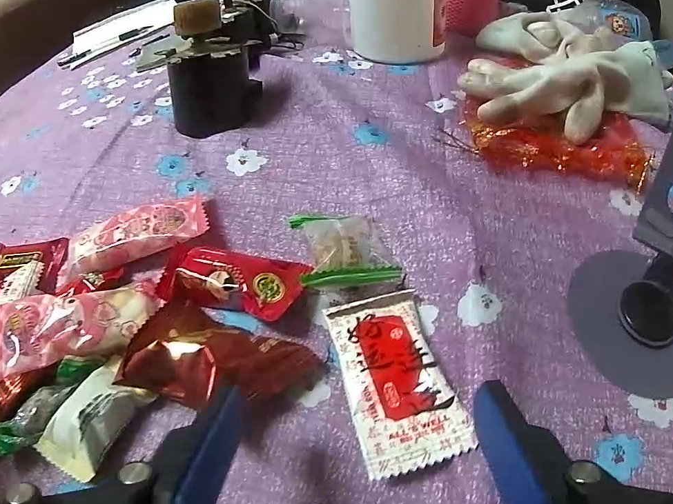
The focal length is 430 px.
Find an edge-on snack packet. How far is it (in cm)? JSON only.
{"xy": [410, 419], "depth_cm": 13.8}
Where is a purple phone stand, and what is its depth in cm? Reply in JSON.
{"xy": [640, 323], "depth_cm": 16.1}
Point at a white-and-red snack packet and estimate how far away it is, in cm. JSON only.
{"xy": [42, 329], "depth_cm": 14.5}
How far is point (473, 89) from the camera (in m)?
0.270
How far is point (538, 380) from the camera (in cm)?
15.2
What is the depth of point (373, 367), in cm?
14.9
